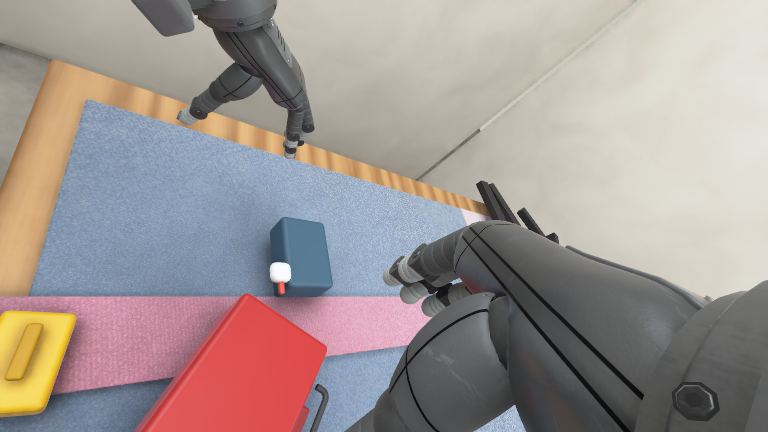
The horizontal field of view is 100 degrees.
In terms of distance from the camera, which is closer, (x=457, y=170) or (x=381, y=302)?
(x=381, y=302)

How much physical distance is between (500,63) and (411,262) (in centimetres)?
182.7

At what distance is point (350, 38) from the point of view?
1386mm

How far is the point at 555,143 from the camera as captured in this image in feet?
5.645

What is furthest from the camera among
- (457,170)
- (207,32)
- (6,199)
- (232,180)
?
(457,170)

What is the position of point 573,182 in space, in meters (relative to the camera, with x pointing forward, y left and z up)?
(1.623, -0.941, 0.166)

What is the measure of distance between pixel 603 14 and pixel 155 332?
2084 mm

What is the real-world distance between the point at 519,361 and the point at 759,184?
5.623 feet

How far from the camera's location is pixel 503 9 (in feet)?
4.681

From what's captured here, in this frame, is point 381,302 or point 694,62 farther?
point 694,62

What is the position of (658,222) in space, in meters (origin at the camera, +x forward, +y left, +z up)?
(1.352, -1.136, -0.027)

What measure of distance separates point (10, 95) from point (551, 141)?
2213mm

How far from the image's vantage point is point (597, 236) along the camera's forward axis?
4.949 feet

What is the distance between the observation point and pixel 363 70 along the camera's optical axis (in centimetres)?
153.6

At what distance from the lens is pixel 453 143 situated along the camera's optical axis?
85.55 inches

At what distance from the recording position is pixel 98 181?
447 mm

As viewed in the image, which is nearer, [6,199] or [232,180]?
[6,199]

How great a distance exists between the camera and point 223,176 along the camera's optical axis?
577 mm

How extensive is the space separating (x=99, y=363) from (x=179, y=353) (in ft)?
0.247

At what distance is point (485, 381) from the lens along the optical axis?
6.9 cm

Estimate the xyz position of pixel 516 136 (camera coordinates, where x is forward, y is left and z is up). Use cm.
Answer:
(189.5, -76.8, 46.1)

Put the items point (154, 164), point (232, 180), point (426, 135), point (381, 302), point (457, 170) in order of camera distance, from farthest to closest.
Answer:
point (457, 170) > point (426, 135) > point (381, 302) > point (232, 180) > point (154, 164)
